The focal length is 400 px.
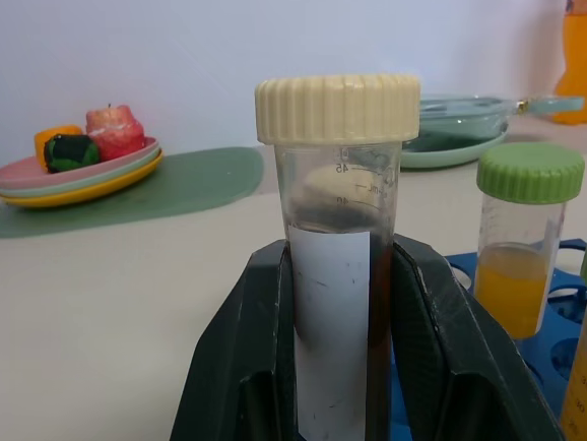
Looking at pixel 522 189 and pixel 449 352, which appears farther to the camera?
pixel 522 189

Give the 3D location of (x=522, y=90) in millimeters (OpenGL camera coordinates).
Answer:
(332, 188, -568)

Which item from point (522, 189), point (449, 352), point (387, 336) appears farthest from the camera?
point (522, 189)

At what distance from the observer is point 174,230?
1.254 ft

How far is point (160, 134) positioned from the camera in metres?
0.577

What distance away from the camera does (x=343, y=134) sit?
71 millimetres

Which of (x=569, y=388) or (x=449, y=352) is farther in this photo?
(x=569, y=388)

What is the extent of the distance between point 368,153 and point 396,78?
0.014 meters

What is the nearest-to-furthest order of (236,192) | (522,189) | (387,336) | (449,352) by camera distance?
(449,352), (387,336), (522,189), (236,192)

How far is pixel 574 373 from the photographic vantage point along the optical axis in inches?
4.30

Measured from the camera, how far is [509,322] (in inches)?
6.15

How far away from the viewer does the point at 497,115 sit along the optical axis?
428mm

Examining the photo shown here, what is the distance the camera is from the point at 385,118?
0.236 ft

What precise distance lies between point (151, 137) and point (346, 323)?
22.00 inches

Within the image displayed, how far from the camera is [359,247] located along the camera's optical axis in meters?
0.079

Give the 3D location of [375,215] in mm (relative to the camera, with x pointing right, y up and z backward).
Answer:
(16, 1, -79)

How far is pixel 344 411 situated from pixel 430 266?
0.124 feet

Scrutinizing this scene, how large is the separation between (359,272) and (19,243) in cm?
43.3

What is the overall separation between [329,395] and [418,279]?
3.4cm

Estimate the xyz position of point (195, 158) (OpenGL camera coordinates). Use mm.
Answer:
(-138, 88, -567)

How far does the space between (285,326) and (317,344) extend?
0.66 inches

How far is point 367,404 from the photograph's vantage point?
89 millimetres

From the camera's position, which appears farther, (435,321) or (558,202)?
(558,202)
